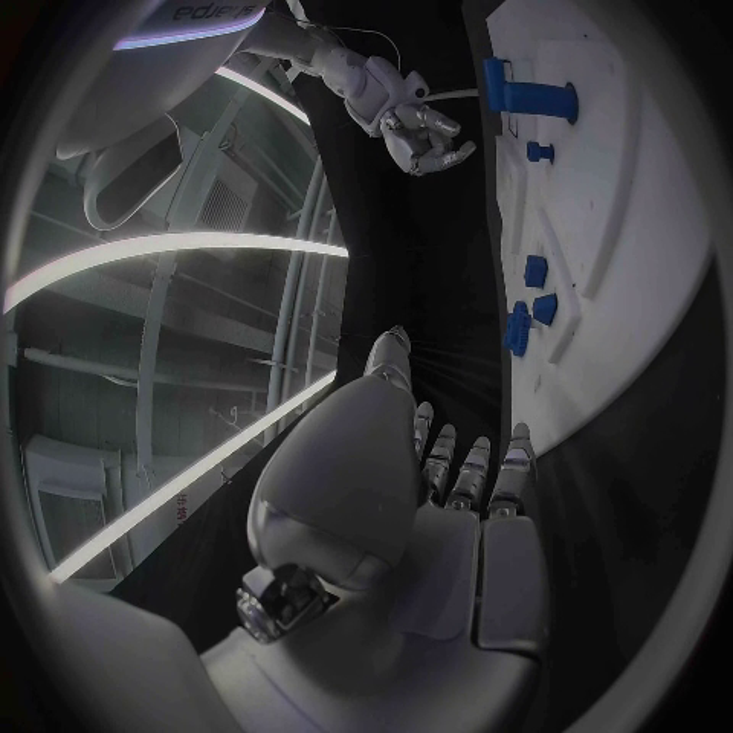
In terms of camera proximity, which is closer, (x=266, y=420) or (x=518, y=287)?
(x=518, y=287)

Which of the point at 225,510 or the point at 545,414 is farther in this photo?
the point at 225,510

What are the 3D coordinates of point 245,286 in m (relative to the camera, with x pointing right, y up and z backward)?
(-1.377, 0.747, -1.997)

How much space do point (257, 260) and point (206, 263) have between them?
1.925 ft

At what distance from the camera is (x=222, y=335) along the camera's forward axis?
1.818 metres

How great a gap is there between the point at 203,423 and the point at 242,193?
2.149m

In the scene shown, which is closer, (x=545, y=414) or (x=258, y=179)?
(x=545, y=414)

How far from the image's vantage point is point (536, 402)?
14.5cm

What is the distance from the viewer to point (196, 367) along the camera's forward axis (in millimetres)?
1675

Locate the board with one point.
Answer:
(642, 228)

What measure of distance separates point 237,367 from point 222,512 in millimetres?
1680

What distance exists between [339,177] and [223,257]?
142.7cm

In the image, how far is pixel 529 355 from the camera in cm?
17.3

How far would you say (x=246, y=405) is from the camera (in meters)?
2.193

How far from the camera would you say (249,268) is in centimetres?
200.3

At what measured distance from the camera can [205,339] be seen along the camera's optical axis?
1722 millimetres

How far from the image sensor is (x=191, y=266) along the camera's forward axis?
4.879 ft

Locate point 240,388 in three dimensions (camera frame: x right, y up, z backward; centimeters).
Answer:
(-146.2, -17.0, -209.3)
